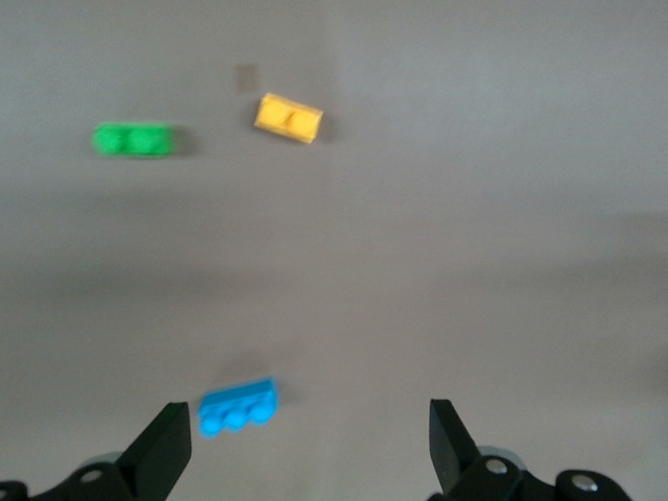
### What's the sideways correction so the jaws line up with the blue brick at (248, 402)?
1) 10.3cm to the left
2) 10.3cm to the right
1

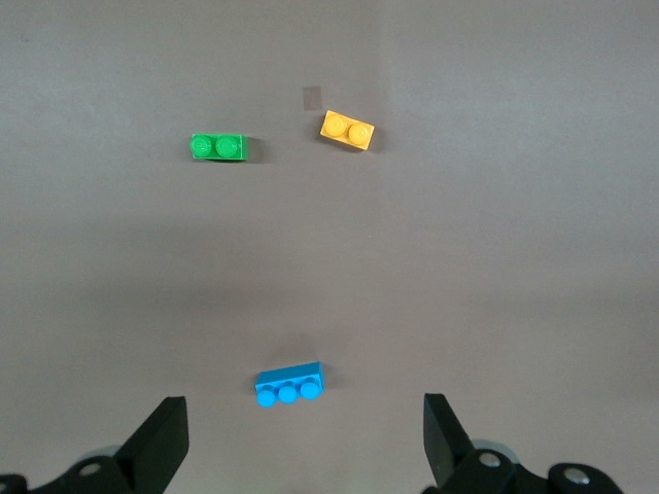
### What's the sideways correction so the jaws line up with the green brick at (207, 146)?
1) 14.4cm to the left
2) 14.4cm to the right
1

